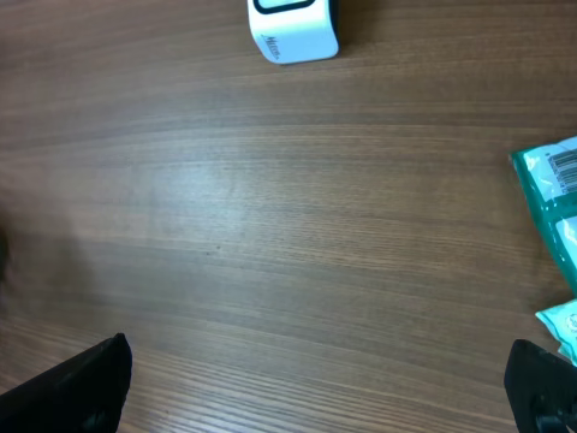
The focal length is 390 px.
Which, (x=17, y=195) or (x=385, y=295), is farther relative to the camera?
(x=17, y=195)

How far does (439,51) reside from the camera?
391 mm

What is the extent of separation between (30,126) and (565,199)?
71.4cm

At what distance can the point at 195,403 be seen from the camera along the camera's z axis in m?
0.450

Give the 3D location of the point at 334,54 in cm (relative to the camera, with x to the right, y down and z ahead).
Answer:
(5.3, -18.3, 43.7)

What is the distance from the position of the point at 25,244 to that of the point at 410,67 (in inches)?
22.84

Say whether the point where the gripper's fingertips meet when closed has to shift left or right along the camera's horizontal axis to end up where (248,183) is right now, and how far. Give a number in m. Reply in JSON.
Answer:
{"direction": "left", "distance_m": 0.053}

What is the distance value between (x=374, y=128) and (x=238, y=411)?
13.37 inches

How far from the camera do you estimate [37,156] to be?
0.610 meters

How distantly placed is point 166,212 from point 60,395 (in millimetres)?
444

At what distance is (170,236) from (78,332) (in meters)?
0.186

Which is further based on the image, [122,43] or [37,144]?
[37,144]

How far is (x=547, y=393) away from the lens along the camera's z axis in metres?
0.074

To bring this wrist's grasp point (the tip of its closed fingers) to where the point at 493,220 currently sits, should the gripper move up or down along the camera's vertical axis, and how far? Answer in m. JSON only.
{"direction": "up", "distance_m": 0.031}

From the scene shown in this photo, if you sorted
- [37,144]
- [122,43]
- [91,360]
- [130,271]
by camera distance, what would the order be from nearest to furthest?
[91,360] → [130,271] → [122,43] → [37,144]

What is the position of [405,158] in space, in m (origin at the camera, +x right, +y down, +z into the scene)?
(0.121, -0.060, 0.391)

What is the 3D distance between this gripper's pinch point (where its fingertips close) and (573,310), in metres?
0.305

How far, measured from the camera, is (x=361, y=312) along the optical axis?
1.276ft

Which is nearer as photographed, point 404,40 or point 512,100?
point 512,100

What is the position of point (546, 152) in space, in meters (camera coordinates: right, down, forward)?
(0.227, -0.057, 0.324)

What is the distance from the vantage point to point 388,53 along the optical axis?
0.412 meters

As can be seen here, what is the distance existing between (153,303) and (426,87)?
15.84 inches

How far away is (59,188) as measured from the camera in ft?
1.911

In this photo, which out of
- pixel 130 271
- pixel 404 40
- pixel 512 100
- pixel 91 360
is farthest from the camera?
pixel 130 271

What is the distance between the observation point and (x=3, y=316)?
0.593 m

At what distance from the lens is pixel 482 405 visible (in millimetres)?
335

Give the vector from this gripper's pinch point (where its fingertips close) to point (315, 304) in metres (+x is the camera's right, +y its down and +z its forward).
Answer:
(0.022, 0.058, 0.314)
